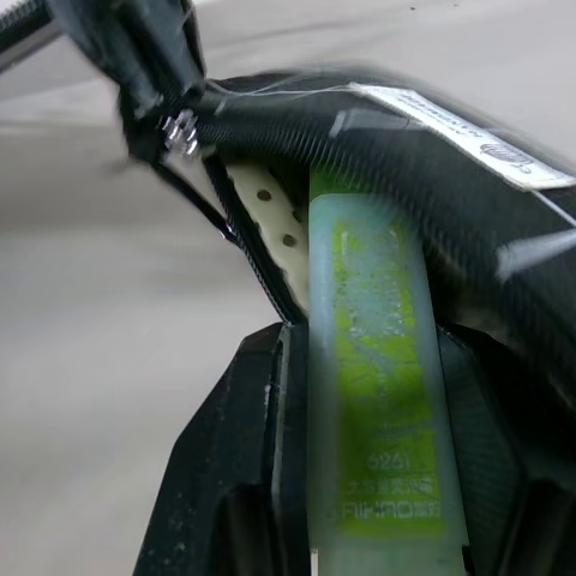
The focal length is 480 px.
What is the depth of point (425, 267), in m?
0.09
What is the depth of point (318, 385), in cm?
7.9
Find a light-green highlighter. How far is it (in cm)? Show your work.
Pixel: (376, 361)
Opposite edges: (310, 373), (440, 373)
Apparent span = 440 - 310 = 130 px
True span: about 2.2 cm
Distance = focal length * true span / apparent span = 480 * 2.2 / 130 = 8.1 cm
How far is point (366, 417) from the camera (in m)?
0.08
